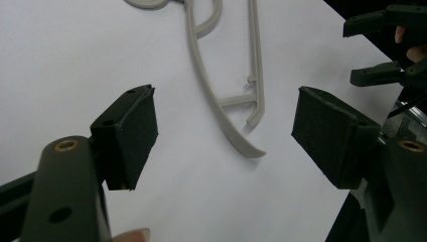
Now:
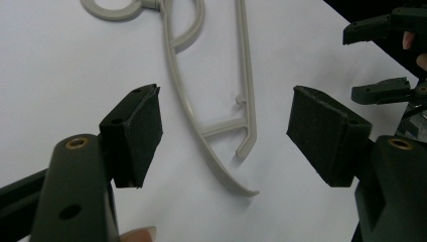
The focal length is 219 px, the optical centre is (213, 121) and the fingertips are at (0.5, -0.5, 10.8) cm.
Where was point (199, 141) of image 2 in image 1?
[217, 110]
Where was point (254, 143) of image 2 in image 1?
[262, 114]
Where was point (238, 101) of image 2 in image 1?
[249, 80]
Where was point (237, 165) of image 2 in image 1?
[248, 132]
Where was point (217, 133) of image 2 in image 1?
[232, 104]
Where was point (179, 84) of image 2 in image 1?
[200, 63]
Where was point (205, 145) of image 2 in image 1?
[222, 112]
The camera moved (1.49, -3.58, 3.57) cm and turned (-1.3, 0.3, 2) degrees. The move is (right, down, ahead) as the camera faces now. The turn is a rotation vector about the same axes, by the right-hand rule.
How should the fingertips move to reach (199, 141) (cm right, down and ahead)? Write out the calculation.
Same point in image 1: (217, 110)
Lens distortion: small
With the camera's turn undone = (217, 110) rotated by (1.3, -0.3, -2) degrees = (215, 105)
Shift in y = 105 - 141 = -36 px
Pixels from centre = 105 - 121 = -16 px
Depth = (focal length * move down - pixels from centre * move ahead) / shift = (219 * (-3.58) - (-16) * 3.57) / (-36) = (-784.02 - (-57.12)) / (-36) = -726.9 / (-36) = 20.2 cm
Right of the camera = (x - centre x) * depth / focal length = (199 - 213) * 20.2 / 219 = -1.3 cm
Down from the camera = (y - centre y) * depth / focal length = (141 - 121) * 20.2 / 219 = 1.8 cm
Offset = (right, down, depth) - fingertips = (-1.3, 1.8, 20.2) - (0.5, -0.5, 10.8) = (-1.8, 2.3, 9.4) cm
If I closed now, would that point be between the fingertips? no
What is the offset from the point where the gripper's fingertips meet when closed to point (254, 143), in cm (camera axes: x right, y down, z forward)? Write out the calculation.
Same point in image 1: (262, 114)
Lens distortion: small
With the camera's turn undone = (262, 114) rotated by (1.3, -0.3, -2) degrees = (260, 107)
Shift in y = 107 - 143 = -36 px
Pixels from centre = 107 - 121 = -14 px
Depth = (focal length * move down - pixels from centre * move ahead) / shift = (219 * (-3.58) - (-14) * 3.57) / (-36) = (-784.02 - (-49.98)) / (-36) = -734.04 / (-36) = 20.4 cm
Right of the camera = (x - centre x) * depth / focal length = (254 - 213) * 20.4 / 219 = 3.8 cm
Down from the camera = (y - centre y) * depth / focal length = (143 - 121) * 20.4 / 219 = 2.0 cm
Offset = (right, down, depth) - fingertips = (3.8, 2.0, 20.4) - (0.5, -0.5, 10.8) = (3.3, 2.5, 9.6) cm
If I closed now, would that point be between the fingertips? no
